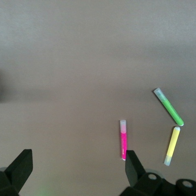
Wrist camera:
Q: Give the distance from the end effector fingertips to the pink marker at <123, 140>.
A: about 30.8 centimetres
